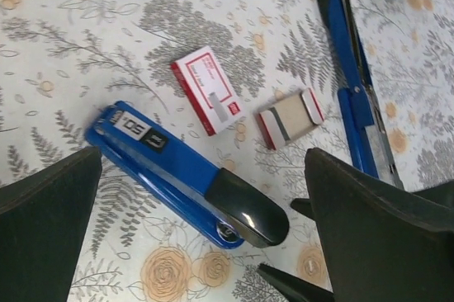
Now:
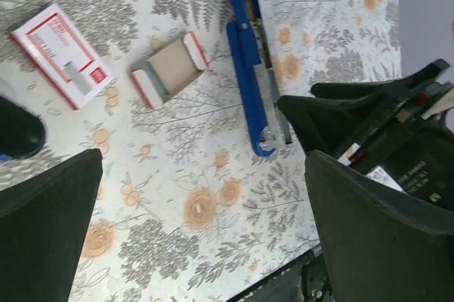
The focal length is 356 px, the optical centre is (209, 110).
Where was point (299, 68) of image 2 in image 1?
[406, 143]
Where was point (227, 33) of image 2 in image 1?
[338, 98]
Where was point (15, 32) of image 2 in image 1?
[178, 61]
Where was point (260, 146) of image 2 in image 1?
hidden
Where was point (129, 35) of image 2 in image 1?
[257, 84]
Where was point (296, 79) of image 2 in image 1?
[405, 154]
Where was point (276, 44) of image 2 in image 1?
[384, 115]
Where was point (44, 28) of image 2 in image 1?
[199, 62]
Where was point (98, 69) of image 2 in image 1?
[234, 103]
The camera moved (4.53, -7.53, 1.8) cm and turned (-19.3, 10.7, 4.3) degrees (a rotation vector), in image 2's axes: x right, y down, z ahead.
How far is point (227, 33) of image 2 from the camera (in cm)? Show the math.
In image 1: (338, 98)
Lens distortion: small
Without the rotation = (338, 98) rotated by (19.3, -10.7, -4.3) degrees = (267, -32)
Disparity in y = -32 - 33 = -65 px
Pixels from centre = -32 - 110 = -142 px
Depth = (focal length * move down - pixels from centre * move ahead) / disparity = (356 * (-7.53) - (-142) * 1.8) / (-65) = (-2680.68 - (-255.6)) / (-65) = -2425.08 / (-65) = 37.3 cm
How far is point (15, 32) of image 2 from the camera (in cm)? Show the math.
In image 1: (178, 61)
Lens distortion: small
Without the rotation = (178, 61) rotated by (19.3, -10.7, -4.3) degrees = (92, -72)
Disparity in y = -72 - 32 = -104 px
Pixels from centre = -72 - 110 = -182 px
Depth = (focal length * move down - pixels from centre * move ahead) / disparity = (356 * (-7.53) - (-182) * 1.8) / (-104) = (-2680.68 - (-327.6)) / (-104) = -2353.08 / (-104) = 22.6 cm
